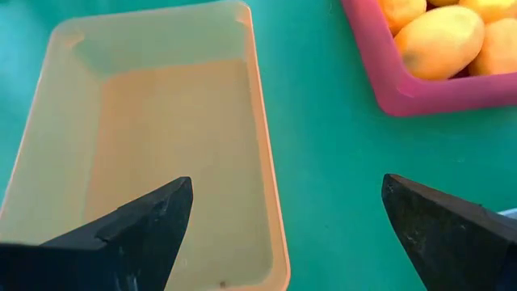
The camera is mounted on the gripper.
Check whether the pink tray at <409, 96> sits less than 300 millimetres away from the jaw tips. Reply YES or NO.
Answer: YES.
